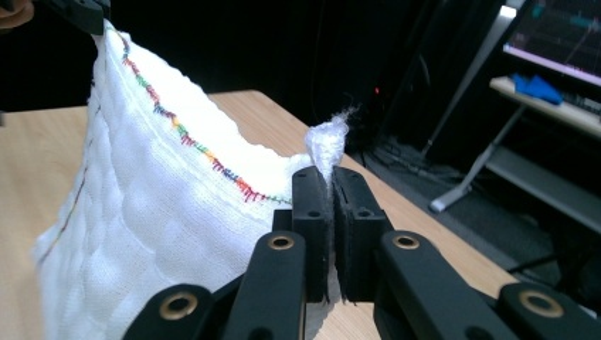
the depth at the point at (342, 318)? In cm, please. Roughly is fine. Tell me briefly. The camera is separated from the point at (342, 318) by 35 cm.
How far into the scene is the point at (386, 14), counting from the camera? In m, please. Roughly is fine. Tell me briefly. The depth of the point at (386, 14) is 1.38 m.
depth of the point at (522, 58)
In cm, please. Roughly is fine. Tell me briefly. The point at (522, 58) sits 174 cm from the camera.
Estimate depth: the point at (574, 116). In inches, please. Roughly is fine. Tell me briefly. The estimated depth of the point at (574, 116) from the camera is 55 in.
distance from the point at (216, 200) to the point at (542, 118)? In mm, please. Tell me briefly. distance from the point at (216, 200) to the point at (542, 118) is roughly 2203 mm
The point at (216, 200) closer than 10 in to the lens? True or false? True
